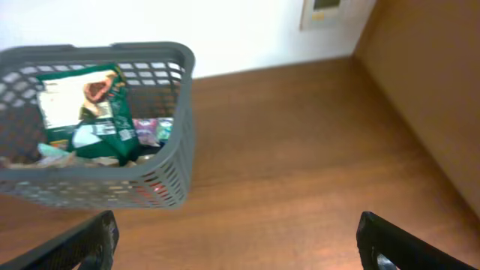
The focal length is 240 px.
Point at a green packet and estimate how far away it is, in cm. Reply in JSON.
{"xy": [82, 98], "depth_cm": 52.4}
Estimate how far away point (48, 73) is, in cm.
54.3
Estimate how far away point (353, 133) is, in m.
0.687
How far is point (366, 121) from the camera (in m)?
0.710
